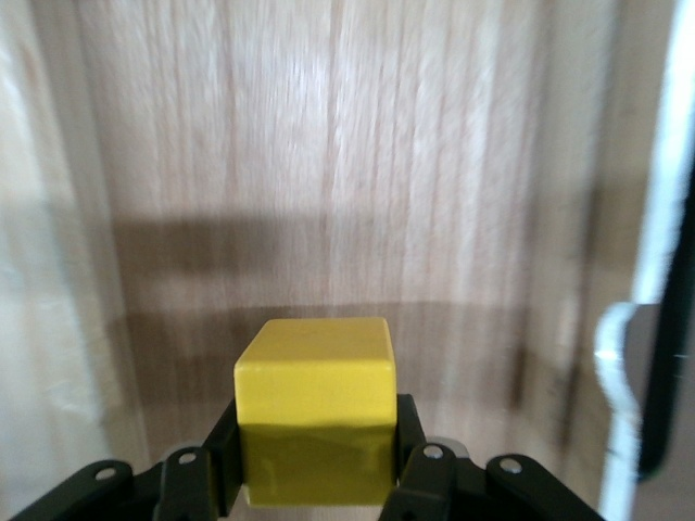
Estimate the distance from the camera to the yellow block.
Answer:
~12.4cm
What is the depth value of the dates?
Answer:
The camera can't see the dates from here.
